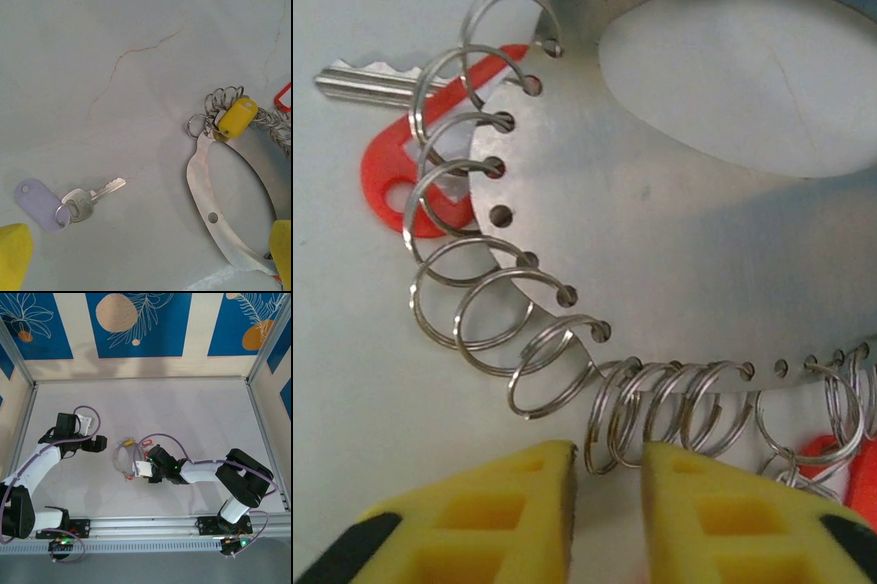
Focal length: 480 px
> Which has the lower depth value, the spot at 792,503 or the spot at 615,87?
the spot at 792,503
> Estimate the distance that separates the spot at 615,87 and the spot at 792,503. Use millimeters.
approx. 91 mm
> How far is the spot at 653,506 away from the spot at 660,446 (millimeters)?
approx. 12 mm
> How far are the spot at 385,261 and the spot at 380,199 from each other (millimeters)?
approx. 11 mm
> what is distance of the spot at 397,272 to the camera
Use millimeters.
approx. 90 mm
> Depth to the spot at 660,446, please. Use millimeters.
approx. 85 mm
